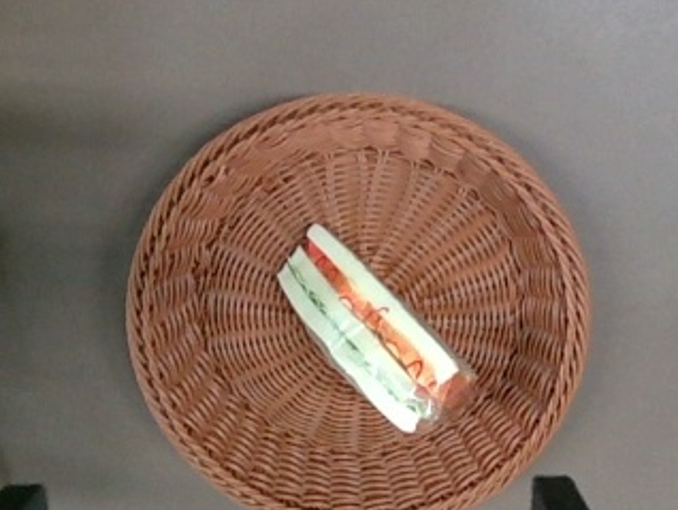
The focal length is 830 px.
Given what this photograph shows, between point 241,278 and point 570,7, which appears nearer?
point 570,7

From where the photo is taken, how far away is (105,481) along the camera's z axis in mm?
635

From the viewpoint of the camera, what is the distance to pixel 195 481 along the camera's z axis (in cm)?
62.9

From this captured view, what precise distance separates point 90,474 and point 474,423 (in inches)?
11.32

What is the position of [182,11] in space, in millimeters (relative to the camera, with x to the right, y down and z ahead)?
(-102, -160, 544)

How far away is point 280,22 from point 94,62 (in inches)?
5.02

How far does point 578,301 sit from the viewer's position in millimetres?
519

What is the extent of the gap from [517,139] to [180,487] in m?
0.35

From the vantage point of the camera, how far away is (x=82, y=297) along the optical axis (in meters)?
0.60

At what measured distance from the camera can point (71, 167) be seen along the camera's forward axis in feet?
1.89

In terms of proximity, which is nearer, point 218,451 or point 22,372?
point 218,451

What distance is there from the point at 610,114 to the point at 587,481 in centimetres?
26.9

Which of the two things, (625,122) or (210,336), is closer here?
(625,122)

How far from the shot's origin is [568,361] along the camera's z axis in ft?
1.73

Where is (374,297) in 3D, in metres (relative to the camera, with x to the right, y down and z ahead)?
(0.022, 0.025, 0.499)

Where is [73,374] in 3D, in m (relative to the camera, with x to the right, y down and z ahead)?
(-0.190, 0.085, 0.615)

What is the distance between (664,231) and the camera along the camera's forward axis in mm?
554

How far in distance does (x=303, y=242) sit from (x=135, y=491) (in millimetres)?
242

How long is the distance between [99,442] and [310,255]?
229 millimetres

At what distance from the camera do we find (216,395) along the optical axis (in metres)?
0.58

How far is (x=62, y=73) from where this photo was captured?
0.56 m

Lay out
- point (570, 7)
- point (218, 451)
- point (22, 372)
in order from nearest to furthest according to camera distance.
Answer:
point (570, 7) < point (218, 451) < point (22, 372)

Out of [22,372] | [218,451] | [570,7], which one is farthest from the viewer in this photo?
[22,372]
